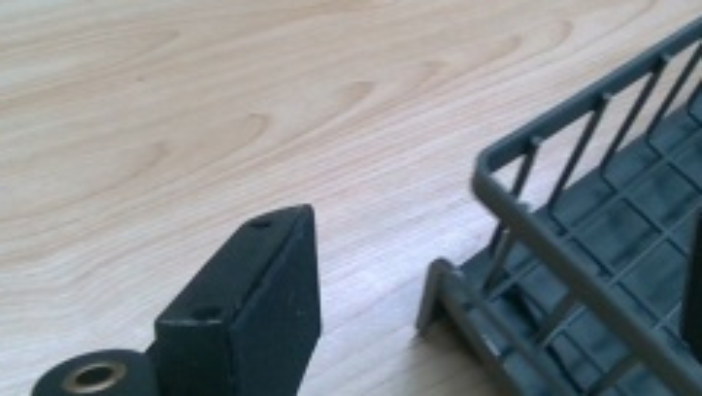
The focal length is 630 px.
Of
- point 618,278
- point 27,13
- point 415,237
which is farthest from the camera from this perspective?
point 27,13

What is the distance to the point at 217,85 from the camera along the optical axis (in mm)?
289

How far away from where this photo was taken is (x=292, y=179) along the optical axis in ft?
0.860

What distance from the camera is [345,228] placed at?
0.250 m

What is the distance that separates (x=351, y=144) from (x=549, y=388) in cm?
13.5

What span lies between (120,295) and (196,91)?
9.8 cm

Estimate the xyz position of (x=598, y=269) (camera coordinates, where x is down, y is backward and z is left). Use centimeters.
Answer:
(2.4, -20.6, -8.4)

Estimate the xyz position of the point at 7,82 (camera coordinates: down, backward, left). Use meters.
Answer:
(-0.047, -0.285, 0.140)

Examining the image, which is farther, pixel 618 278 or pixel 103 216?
pixel 103 216

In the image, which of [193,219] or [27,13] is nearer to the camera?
[193,219]

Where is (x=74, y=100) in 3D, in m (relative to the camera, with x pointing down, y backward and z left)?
(-0.040, -0.281, 0.113)

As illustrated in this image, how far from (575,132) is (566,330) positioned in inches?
4.48

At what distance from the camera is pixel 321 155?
0.270m

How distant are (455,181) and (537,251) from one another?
5.18 inches

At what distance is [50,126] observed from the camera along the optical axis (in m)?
0.273

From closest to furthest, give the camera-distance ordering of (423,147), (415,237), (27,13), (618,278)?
(618,278) < (415,237) < (423,147) < (27,13)

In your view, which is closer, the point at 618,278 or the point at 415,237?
the point at 618,278

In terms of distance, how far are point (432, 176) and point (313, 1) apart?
0.388 ft

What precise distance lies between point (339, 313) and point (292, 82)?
114 mm

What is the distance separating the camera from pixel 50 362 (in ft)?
0.713

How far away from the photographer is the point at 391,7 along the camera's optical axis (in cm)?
32.4

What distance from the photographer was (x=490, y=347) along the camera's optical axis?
0.606 feet

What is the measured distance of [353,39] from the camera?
309mm
